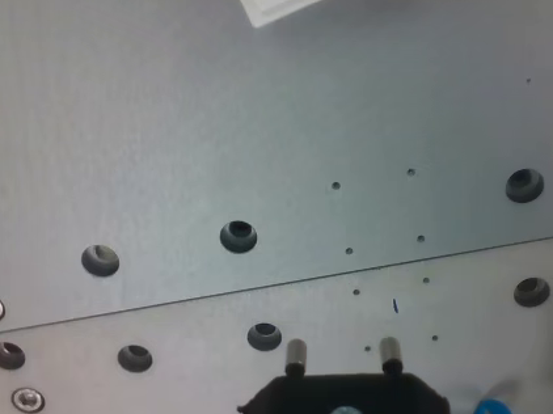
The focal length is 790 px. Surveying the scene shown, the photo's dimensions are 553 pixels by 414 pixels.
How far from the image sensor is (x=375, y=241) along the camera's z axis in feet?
1.302

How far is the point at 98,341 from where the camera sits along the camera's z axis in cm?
42.7

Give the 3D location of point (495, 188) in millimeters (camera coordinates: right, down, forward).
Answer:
(107, -9, 383)

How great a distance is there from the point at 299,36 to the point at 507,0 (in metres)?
0.091

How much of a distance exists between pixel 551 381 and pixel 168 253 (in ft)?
0.726

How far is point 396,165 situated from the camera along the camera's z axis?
37.9 cm

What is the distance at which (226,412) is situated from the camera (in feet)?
1.457

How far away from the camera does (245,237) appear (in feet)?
1.305

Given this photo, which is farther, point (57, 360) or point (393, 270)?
point (57, 360)

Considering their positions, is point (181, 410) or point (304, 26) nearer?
point (304, 26)

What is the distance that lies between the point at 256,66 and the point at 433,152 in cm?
9.2

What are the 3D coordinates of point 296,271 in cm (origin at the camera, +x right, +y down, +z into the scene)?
(1.0, 3.3, 40.5)

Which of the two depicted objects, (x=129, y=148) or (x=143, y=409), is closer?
(x=129, y=148)

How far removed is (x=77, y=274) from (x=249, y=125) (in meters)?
0.119

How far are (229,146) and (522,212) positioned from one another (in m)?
0.147

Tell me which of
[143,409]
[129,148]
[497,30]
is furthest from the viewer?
[143,409]

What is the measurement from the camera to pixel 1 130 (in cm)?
37.9

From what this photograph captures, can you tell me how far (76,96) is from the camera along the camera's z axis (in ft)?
1.216

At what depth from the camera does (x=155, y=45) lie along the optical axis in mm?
359

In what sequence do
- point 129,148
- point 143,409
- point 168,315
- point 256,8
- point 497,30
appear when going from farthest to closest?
point 143,409 → point 168,315 → point 129,148 → point 497,30 → point 256,8

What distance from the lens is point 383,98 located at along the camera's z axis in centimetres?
36.6

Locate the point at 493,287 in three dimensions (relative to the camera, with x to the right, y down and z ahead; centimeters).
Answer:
(11.3, 4.2, 40.7)

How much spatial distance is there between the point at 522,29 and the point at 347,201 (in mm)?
111
